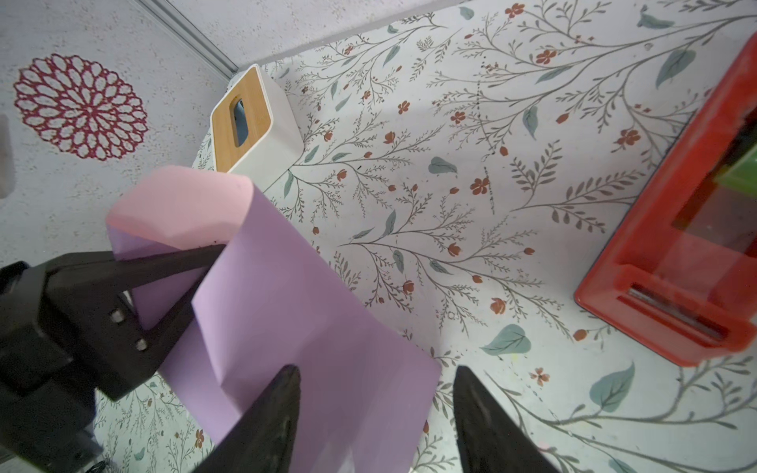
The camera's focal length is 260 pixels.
TCP lateral offset to the red tape dispenser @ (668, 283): right by 13 centimetres
